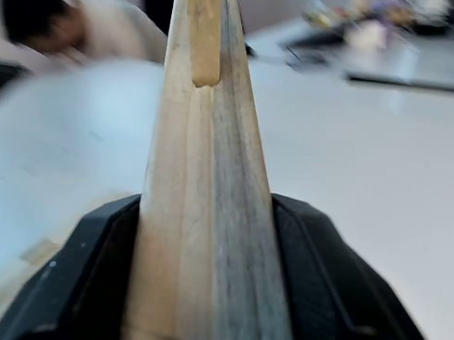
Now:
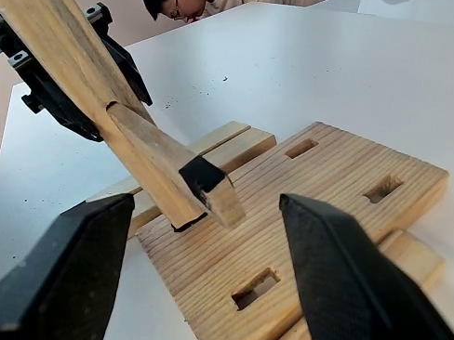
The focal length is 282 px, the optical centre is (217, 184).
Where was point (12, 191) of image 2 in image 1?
out of view
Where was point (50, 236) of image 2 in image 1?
on the gripper
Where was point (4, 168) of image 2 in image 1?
out of view
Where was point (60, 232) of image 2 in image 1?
on the gripper
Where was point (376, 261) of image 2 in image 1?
on the gripper
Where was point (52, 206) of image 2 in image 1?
out of view
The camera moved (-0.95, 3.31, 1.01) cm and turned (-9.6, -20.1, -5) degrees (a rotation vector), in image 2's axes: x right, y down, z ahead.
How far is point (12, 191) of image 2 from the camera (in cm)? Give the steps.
Match in image 1: out of view, so can't triangulate
Depth ≈ 38.1 cm
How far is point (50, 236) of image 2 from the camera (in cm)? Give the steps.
Match in image 1: it moves with the camera, so can't triangulate
Depth ≈ 6.7 cm
